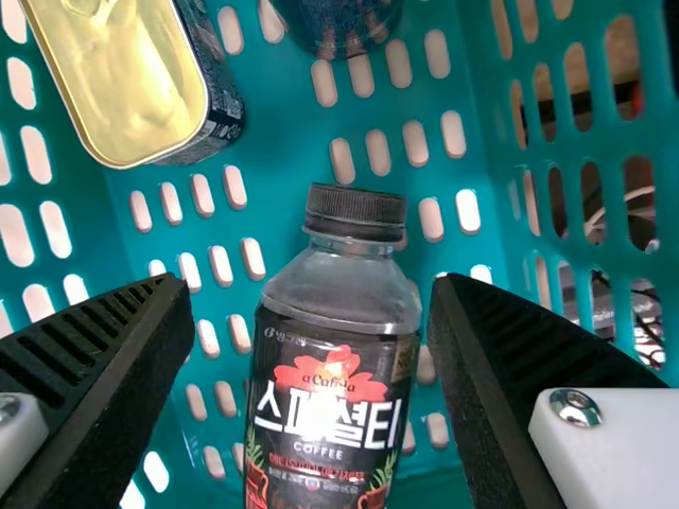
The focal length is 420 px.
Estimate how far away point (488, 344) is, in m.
0.09
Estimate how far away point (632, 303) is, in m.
0.12
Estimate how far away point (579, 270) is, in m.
0.14
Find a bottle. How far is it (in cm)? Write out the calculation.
Pixel: (330, 408)
Opposite edges: (254, 343), (416, 359)
Size in the image = √((416 − 254)² + (359 − 343)²) = 163 px
Actual size ≈ 6.0 cm
Distance from the camera = focal length × actual size / size in the image = 420 × 6.0 / 163 = 15.5 cm
